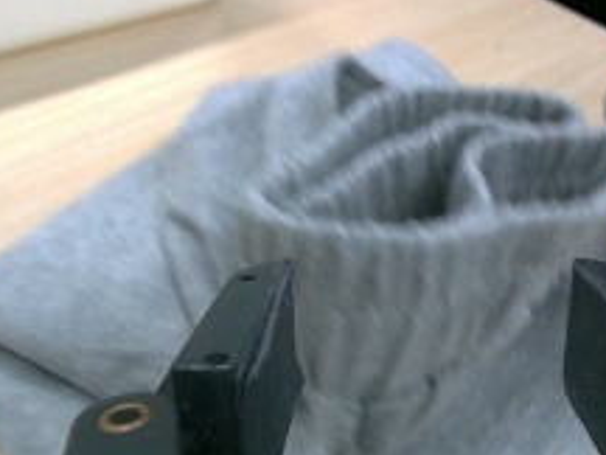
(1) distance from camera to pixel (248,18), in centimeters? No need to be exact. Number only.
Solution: 37
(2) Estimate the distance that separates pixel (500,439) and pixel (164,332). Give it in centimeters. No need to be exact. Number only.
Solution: 11
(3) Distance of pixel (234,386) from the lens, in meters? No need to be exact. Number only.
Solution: 0.07
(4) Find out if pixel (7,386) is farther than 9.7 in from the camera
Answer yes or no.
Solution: no
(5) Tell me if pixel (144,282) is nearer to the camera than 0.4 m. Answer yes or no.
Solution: yes
